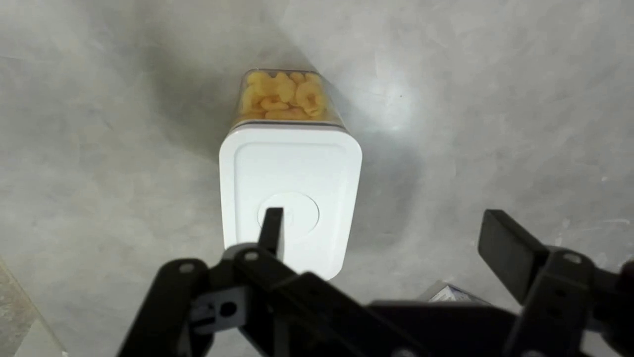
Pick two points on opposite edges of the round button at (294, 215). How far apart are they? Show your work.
Real span ~ 4.8 cm
Edges: (263, 202), (316, 224)
Span in the image = sqrt((316 - 263)**2 + (224 - 202)**2) = 57 px
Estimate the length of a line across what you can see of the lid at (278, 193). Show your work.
Real span ~ 10.6 cm
Edges: (220, 184), (354, 206)
Span in the image = sqrt((354 - 220)**2 + (206 - 184)**2) = 136 px
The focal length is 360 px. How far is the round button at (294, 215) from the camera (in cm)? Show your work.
Distance from the camera = focal length * real span / span in the image = 360 * 4.8 / 57 = 30.3 cm
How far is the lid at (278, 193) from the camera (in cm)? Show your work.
Distance from the camera = focal length * real span / span in the image = 360 * 10.6 / 136 = 28.1 cm
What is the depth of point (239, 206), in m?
0.283
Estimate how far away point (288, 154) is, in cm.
26.0
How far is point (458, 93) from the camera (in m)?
0.426
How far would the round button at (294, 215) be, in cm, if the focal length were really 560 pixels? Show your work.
Distance from the camera = focal length * real span / span in the image = 560 * 4.8 / 57 = 47.2 cm
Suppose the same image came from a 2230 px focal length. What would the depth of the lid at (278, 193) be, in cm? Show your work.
Distance from the camera = focal length * real span / span in the image = 2230 * 10.6 / 136 = 173.8 cm
